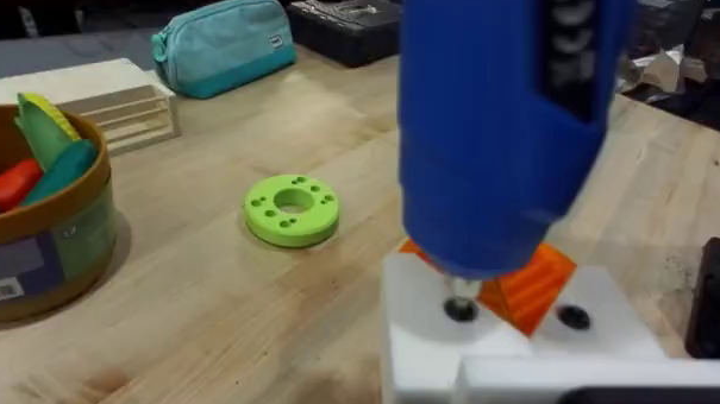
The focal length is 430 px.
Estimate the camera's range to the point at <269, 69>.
I'd estimate 65.6cm.
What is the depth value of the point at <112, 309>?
The camera is 31.4cm from the point at <112, 309>.
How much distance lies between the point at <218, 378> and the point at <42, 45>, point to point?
roughly 137.5cm
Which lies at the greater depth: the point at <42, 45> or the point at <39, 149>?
The point at <42, 45> is deeper.
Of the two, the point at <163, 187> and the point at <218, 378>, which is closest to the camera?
The point at <218, 378>, I think.
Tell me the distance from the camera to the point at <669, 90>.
136.1cm, roughly.
